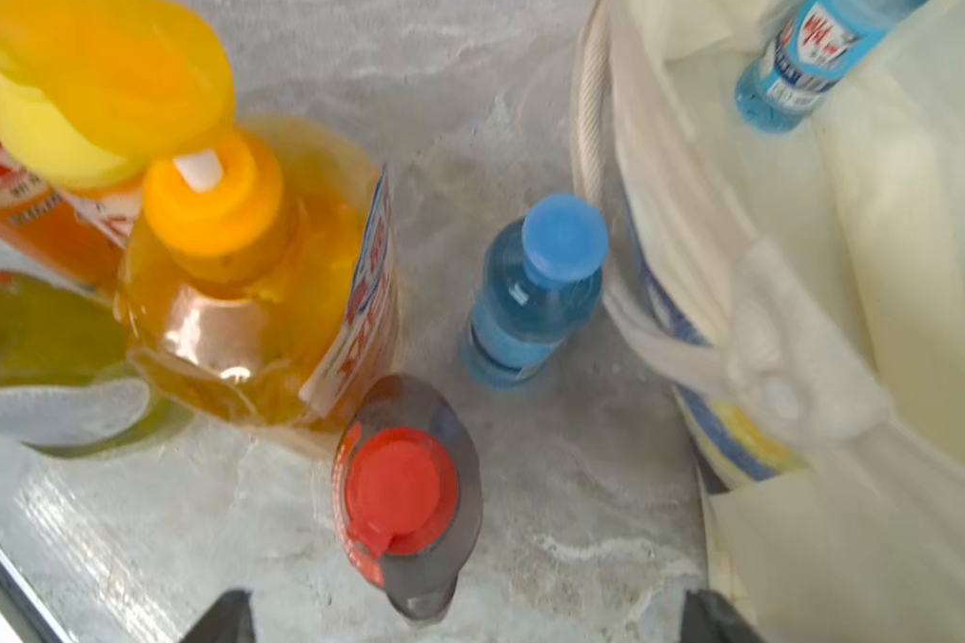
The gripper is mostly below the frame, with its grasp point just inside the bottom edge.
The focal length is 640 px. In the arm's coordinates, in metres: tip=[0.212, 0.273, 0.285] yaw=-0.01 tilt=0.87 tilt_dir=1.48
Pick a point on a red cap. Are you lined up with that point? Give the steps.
Red cap: at (404, 491)
Going straight down, the gripper lands at: (451, 587)
Error right in the picture ≈ -0.015 m
Error up in the picture ≈ 0.022 m
Picture right, in the arm's axes = (cos(yaw), sin(yaw)) = (cos(-0.01), sin(-0.01)) = (1.000, -0.010)
Picture up, in the arm's axes = (-sin(yaw), cos(yaw)) = (0.010, 1.000)
Move = error right × picture right + error up × picture up = -0.015 × (1.000, -0.010) + 0.022 × (0.010, 1.000) = (-0.015, 0.022) m
Goal = tip + move = (0.212, 0.273) + (-0.015, 0.022) = (0.197, 0.295) m
Length of the move = √((-0.015)² + 0.022²) = 0.027 m
Lined up (within 0.02 m)? 0.027 ≥ 0.02, so no
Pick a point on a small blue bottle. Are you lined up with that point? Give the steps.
Small blue bottle: at (858, 4)
Going straight down, the gripper lands at: (451, 587)
Error right in the picture ≈ 0.208 m
Error up in the picture ≈ 0.260 m
Picture right, in the arm's axes = (cos(yaw), sin(yaw)) = (cos(-0.01), sin(-0.01)) = (1.000, -0.010)
Picture up, in the arm's axes = (-sin(yaw), cos(yaw)) = (0.010, 1.000)
Move = error right × picture right + error up × picture up = 0.208 × (1.000, -0.010) + 0.260 × (0.010, 1.000) = (0.211, 0.258) m
Goal = tip + move = (0.212, 0.273) + (0.211, 0.258) = (0.423, 0.531) m
Length of the move = √(0.211² + 0.258²) = 0.333 m
Lined up (within 0.02 m)? 0.333 ≥ 0.02, so no
